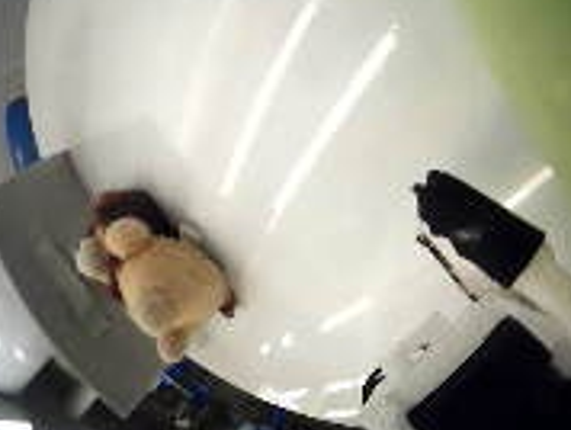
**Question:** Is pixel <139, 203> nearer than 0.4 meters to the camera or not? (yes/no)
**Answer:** yes

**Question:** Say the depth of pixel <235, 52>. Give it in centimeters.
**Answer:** roughly 9.6 centimeters

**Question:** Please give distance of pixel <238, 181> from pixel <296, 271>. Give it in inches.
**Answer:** roughly 2.5 inches

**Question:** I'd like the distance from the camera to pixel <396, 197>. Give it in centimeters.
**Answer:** roughly 9.4 centimeters

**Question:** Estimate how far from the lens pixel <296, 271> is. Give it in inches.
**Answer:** roughly 5.9 inches

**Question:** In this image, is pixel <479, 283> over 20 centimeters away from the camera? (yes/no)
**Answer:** no

